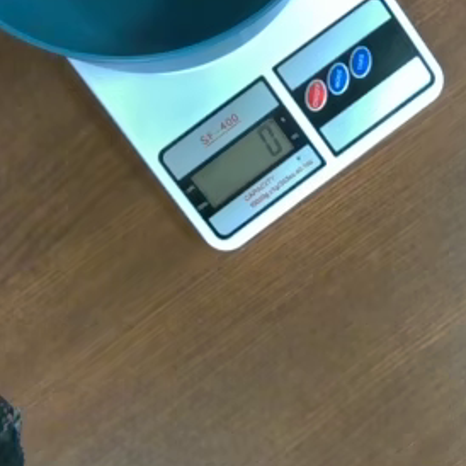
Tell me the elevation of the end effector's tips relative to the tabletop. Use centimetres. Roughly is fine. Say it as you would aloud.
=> twenty-one centimetres
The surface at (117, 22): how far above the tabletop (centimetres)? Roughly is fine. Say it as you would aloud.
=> four centimetres
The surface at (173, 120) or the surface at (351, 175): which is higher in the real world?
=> the surface at (173, 120)
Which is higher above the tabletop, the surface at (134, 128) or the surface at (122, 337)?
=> the surface at (134, 128)
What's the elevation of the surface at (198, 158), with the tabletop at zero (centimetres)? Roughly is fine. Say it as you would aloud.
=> two centimetres
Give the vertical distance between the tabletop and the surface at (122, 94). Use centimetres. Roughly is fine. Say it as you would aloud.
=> two centimetres
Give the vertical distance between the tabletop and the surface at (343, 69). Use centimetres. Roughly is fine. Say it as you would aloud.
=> two centimetres
